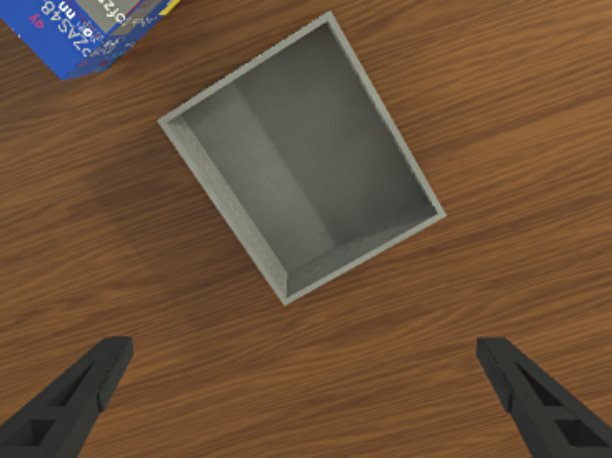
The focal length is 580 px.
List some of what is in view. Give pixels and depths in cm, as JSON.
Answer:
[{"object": "tray", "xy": [304, 160], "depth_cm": 41.0}]

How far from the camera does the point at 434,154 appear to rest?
0.41 m

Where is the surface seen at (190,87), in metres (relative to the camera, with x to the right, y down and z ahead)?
(-0.079, -0.098, 0.395)

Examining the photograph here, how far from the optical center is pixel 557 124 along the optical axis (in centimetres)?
40.6

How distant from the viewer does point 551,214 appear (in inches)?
16.89

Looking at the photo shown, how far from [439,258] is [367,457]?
0.615ft

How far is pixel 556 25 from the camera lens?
15.10 inches

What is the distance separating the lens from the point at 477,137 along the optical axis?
40.9 centimetres

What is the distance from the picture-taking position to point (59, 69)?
311 millimetres

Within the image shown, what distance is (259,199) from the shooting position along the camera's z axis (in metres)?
0.42

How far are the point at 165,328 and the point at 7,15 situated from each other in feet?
0.83

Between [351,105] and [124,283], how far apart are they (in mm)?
217

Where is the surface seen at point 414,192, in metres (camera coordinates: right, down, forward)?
(0.078, -0.027, 0.419)

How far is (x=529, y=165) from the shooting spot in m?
0.42
